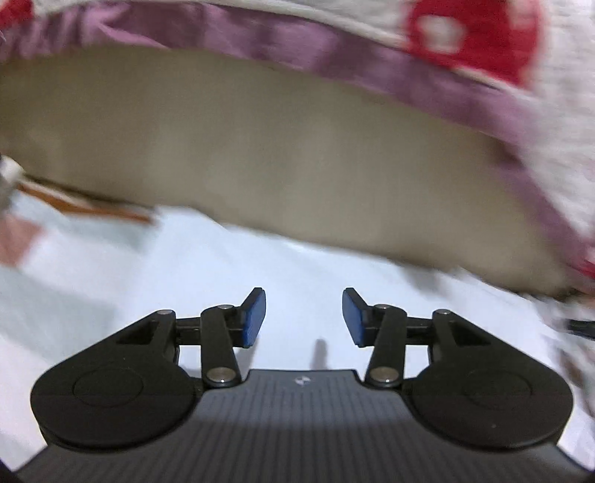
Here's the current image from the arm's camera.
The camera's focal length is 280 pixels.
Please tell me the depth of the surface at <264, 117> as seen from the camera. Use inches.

8.6 in

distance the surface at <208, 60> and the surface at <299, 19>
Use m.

0.078 m

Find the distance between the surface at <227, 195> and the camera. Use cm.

25.8 cm

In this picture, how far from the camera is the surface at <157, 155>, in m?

0.226 m

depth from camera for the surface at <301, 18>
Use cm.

16.2 cm

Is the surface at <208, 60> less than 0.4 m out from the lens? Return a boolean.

true

